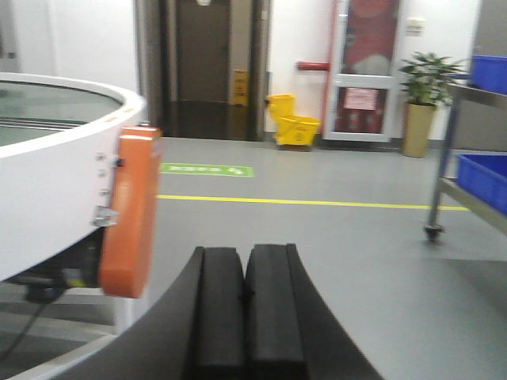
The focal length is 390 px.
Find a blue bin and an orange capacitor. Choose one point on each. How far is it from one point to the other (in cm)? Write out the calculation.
Blue bin: at (481, 172), depth ~ 185.5 cm
Orange capacitor: at (125, 261), depth ~ 94.2 cm
Gap in the image plane ~ 141.4 cm
Depth gap = 185.5 - 94.2 = 91.3 cm
Straight-line distance = sqrt(gap in the image plane**2 + depth gap**2) = sqrt(141.4**2 + 91.3**2) = 168.3 cm
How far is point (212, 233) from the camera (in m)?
2.223
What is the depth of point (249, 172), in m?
3.307
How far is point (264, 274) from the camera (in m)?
0.100
